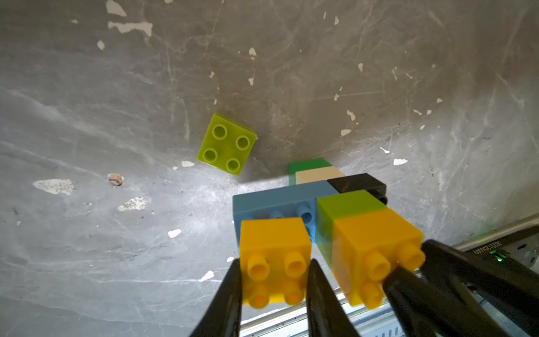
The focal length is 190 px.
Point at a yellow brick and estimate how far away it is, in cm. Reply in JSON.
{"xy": [274, 240], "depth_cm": 8.5}
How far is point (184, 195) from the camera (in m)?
0.15
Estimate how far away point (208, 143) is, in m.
0.12
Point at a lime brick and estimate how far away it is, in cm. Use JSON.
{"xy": [229, 141], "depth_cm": 12.7}
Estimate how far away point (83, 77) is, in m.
0.12
